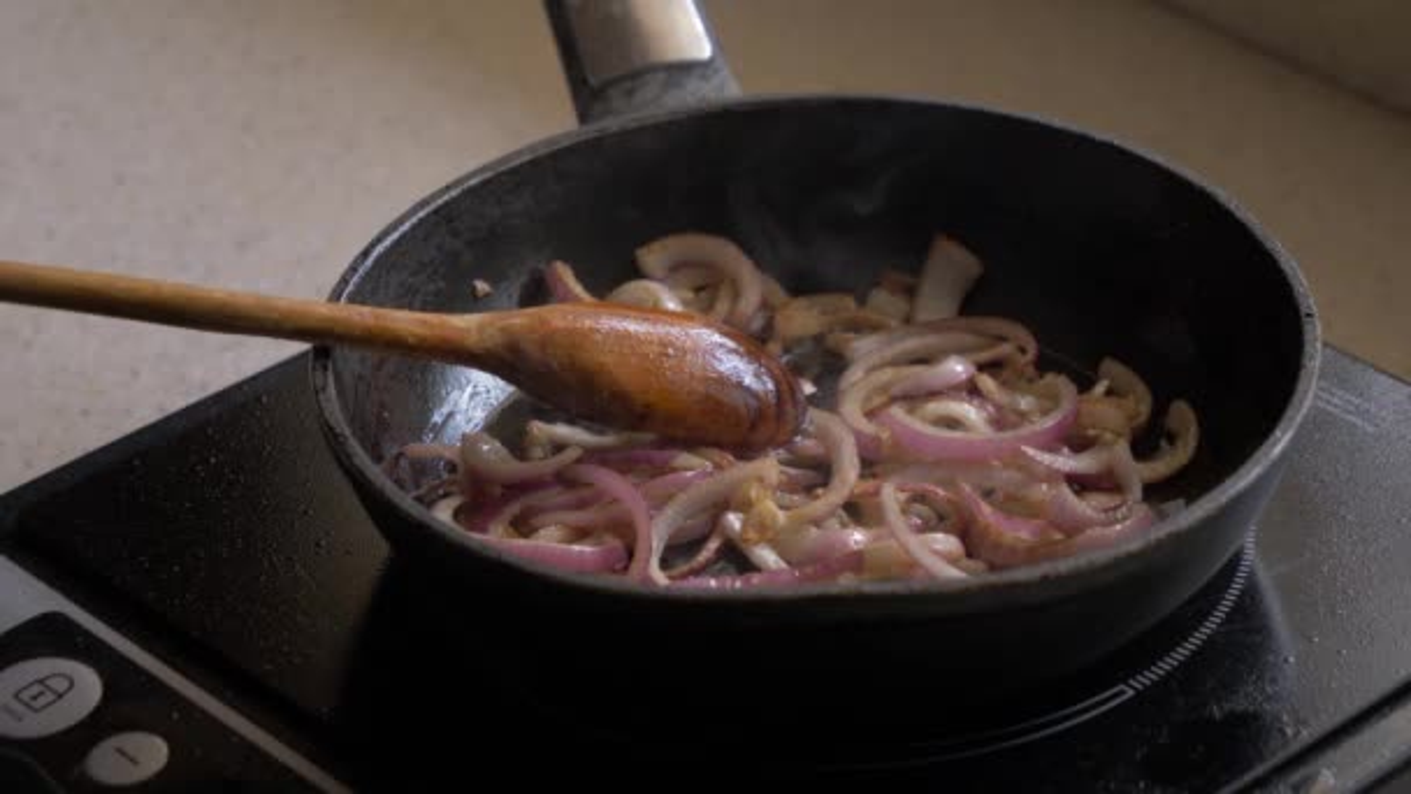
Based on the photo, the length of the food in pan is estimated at 22 centimeters.
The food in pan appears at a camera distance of 66 centimeters.
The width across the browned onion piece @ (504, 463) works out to 1 centimeter.
